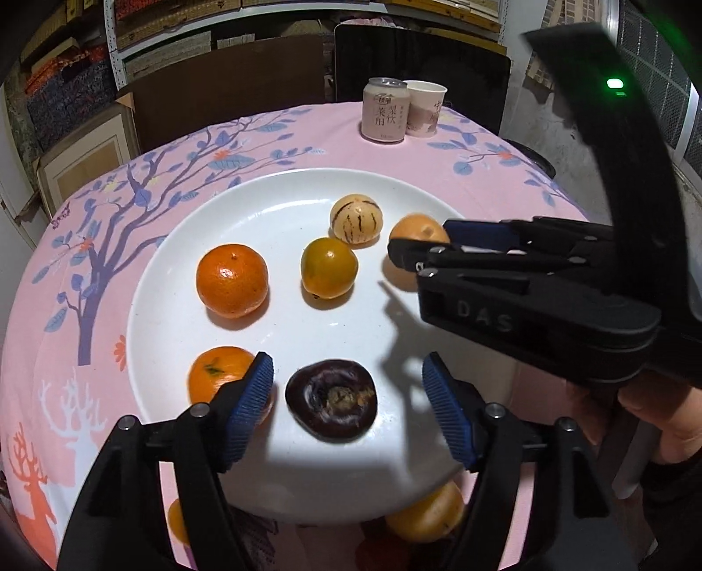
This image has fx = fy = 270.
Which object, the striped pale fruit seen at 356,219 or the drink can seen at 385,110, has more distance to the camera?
The drink can
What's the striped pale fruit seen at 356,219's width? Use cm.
4.0 centimeters
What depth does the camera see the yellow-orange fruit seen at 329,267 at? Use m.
0.162 meters
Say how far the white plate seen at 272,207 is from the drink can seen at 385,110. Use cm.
21.6 centimeters
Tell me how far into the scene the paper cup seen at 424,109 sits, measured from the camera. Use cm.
32.1 centimeters
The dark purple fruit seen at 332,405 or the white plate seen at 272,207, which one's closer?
The dark purple fruit
